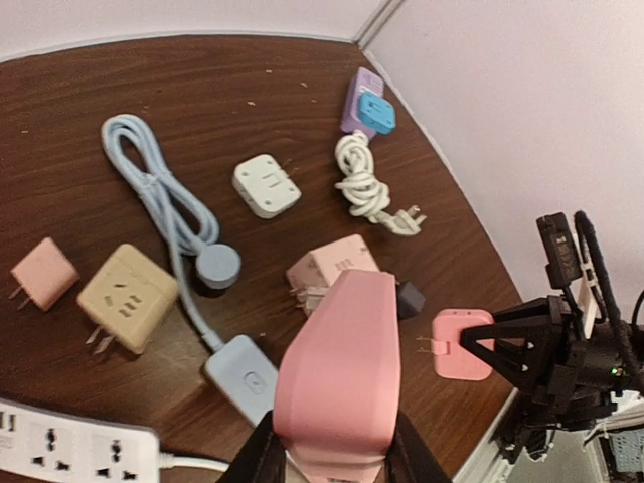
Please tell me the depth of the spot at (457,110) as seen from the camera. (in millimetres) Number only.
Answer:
581
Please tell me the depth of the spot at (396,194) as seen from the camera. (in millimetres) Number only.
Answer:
477
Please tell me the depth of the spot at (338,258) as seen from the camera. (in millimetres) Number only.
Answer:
302
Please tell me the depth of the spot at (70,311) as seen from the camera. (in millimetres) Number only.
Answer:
219
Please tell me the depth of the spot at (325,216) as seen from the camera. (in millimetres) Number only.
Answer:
393
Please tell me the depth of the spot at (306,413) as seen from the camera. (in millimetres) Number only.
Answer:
73
